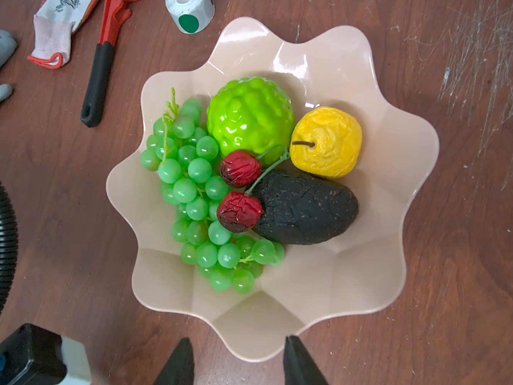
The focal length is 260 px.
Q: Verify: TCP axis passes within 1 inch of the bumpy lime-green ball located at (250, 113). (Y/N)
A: N
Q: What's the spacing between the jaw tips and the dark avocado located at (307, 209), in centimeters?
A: 11.4 centimeters
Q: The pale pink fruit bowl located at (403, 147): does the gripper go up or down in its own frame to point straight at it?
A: up
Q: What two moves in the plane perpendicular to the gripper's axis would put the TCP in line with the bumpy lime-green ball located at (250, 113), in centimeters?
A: 1.0 centimeters to the right / 5.8 centimeters up
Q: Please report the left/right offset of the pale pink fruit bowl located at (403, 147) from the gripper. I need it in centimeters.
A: 11.7 centimeters to the right
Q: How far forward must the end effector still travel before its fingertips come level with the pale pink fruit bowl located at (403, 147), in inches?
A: 4.5 inches
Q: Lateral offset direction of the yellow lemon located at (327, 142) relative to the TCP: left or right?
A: right
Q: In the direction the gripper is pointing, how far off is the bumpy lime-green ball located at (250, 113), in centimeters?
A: 13.7 centimeters
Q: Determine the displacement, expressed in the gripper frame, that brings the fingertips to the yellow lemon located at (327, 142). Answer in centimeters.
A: 6.2 centimeters to the right / 4.4 centimeters up / 11.2 centimeters forward
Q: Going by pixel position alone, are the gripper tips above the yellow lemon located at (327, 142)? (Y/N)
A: N
